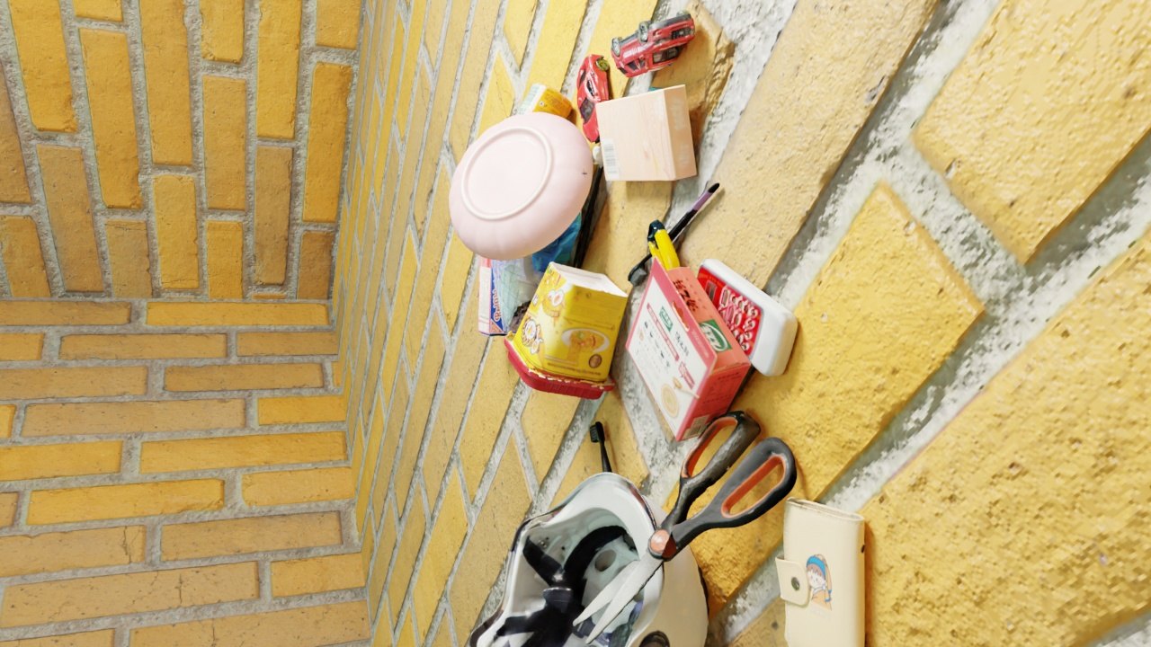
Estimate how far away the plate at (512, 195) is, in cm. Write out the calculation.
Edges: (520, 114), (520, 258)
True size parallel to the image plane ~ 16.9 cm
Size in pixels = 258 - 114 = 144 px
Focal length ~ 830 px
Depth = focal length * true size / size in pixels = 830 * 16.9 / 144 = 97.4 cm
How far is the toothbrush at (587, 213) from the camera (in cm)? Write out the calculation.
Edges: (600, 144), (575, 267)
True size parallel to the image plane ~ 15.1 cm
Size in pixels = sqrt((600 - 575)**2 + (267 - 144)**2) = 126 px
Depth = focal length * true size / size in pixels = 830 * 15.1 / 126 = 99.5 cm
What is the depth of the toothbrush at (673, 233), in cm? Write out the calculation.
Edges: (720, 185), (629, 281)
True size parallel to the image plane ~ 12.9 cm
Size in pixels = sqrt((720 - 629)**2 + (281 - 185)**2) = 132 px
Depth = focal length * true size / size in pixels = 830 * 12.9 / 132 = 81.1 cm
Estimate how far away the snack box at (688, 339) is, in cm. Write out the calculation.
Edges: (649, 272), (726, 411)
True size parallel to the image plane ~ 13.7 cm
Size in pixels = sqrt((726 - 649)**2 + (411 - 272)**2) = 159 px
Depth = focal length * true size / size in pixels = 830 * 13.7 / 159 = 71.5 cm
